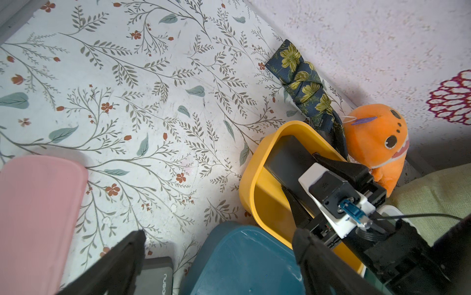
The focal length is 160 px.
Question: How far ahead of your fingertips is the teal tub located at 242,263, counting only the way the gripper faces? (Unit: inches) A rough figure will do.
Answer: 4 in

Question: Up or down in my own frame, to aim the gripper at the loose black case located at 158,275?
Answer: Down

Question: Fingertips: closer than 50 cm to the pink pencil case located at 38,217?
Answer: Yep

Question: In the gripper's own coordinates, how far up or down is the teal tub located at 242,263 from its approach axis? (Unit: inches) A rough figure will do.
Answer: 7 in down

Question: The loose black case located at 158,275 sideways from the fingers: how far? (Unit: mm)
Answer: 81 mm left

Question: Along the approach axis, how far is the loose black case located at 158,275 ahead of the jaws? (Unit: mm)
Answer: 51 mm

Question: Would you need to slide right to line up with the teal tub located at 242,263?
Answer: Yep

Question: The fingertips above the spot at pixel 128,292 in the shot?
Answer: Yep

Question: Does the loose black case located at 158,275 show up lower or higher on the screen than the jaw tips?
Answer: Lower

